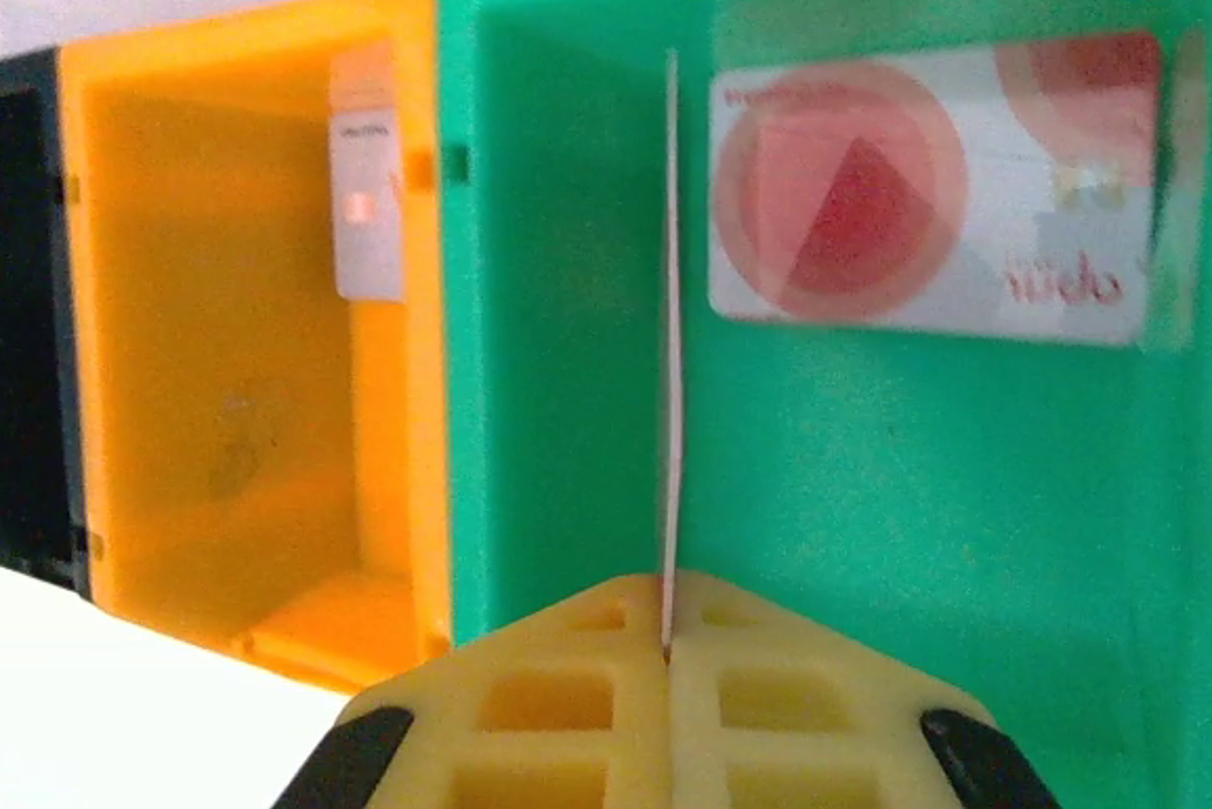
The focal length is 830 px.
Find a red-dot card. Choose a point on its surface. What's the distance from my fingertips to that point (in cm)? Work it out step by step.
Where the fingertips would meet: pixel (667, 616), depth ≈ 9.4 cm
Red-dot card: pixel (965, 190), depth ≈ 16.1 cm
Ahead = object depth - fingertip depth = 16.1 - 9.4 = 6.7 cm
Right of the fingertips ≈ 5.9 cm
Down from the fingertips ≈ -5.9 cm
Straight-line distance = sqrt(ahead^2 + right^2 + down^2) = sqrt(6.7^2 + 5.9^2 + (-5.9)^2) = 10.7 cm
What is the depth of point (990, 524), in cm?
17.1
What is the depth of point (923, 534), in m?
0.179
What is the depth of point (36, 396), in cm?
29.1
